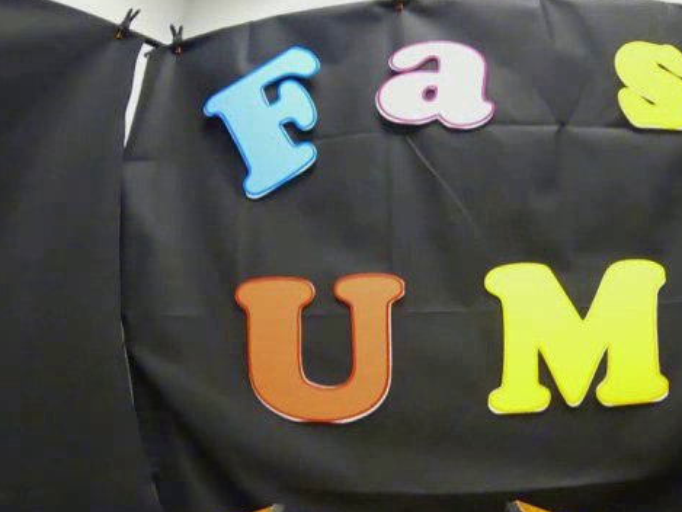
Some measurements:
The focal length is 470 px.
### Is it pixel x=524, y=360 or pixel x=407, y=69 that's closer to the camera?
pixel x=524, y=360

### between pixel x=311, y=86 and pixel x=464, y=284 which is further from camera
pixel x=311, y=86

### What's the distance from my viewpoint to pixel x=660, y=8?
71.2cm

### Could you estimate how far pixel x=432, y=137 is from the camera?
83.5cm

### What's the distance from my viewpoint to pixel x=460, y=130?
82.0cm

